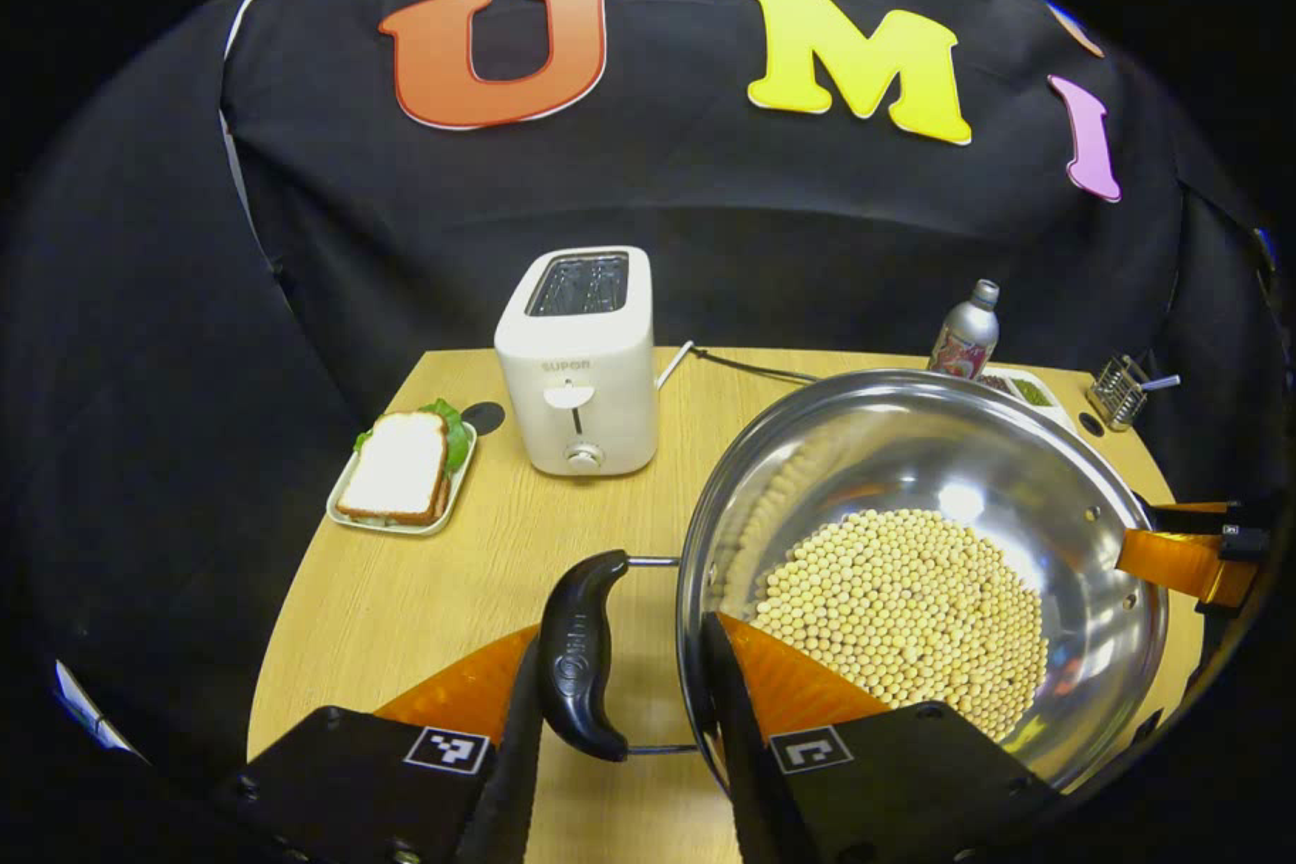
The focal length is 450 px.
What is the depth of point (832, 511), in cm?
22.7
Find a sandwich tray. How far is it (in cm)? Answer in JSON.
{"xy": [358, 522], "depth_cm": 34.6}
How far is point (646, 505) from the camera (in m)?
0.381
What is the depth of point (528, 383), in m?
0.322
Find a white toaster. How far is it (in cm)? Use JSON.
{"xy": [572, 335], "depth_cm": 31.2}
